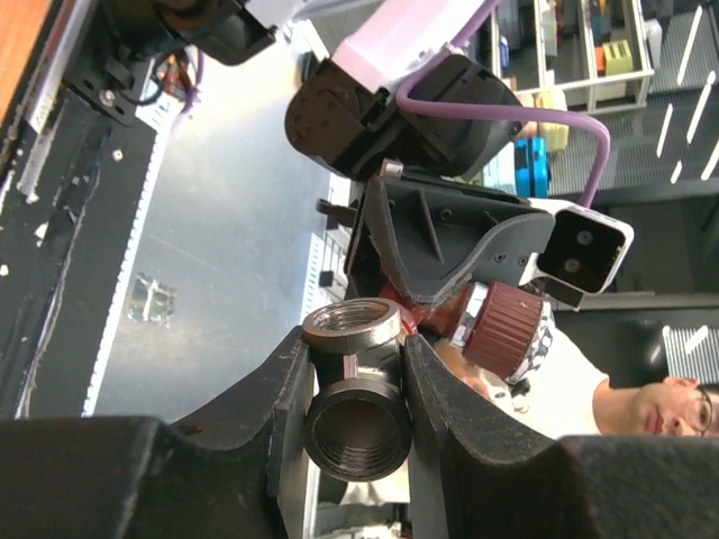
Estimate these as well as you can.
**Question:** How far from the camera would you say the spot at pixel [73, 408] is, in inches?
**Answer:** 15.8 in

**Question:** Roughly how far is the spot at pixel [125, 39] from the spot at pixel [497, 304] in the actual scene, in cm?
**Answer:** 44.4 cm

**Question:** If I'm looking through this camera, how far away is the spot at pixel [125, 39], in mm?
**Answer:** 453 mm

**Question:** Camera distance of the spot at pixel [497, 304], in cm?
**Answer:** 19.0 cm

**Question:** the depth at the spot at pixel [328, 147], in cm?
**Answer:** 33.0 cm

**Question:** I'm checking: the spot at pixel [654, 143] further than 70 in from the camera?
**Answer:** yes

